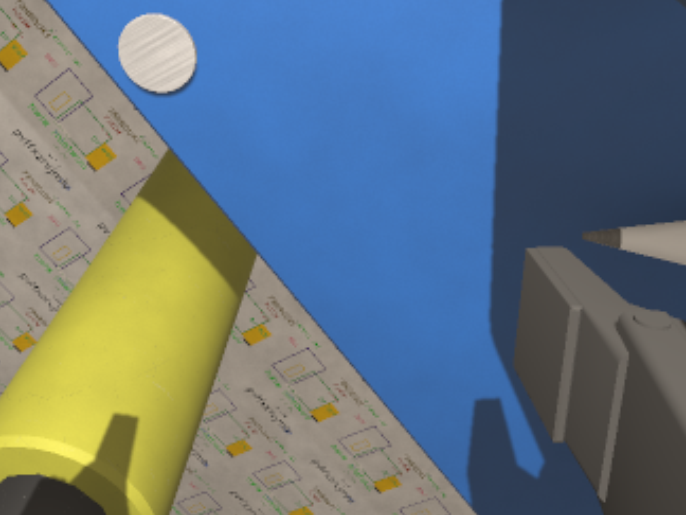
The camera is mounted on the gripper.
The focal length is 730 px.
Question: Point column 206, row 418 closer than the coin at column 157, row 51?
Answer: No.

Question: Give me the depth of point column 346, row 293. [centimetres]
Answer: 24.7 cm.

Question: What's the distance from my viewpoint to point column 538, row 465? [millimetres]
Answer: 282 mm.

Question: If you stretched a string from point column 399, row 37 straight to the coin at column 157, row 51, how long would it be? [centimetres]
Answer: 6.9 cm.

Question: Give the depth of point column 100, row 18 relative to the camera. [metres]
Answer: 0.199 m.

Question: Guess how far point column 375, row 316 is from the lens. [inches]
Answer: 9.9 in.

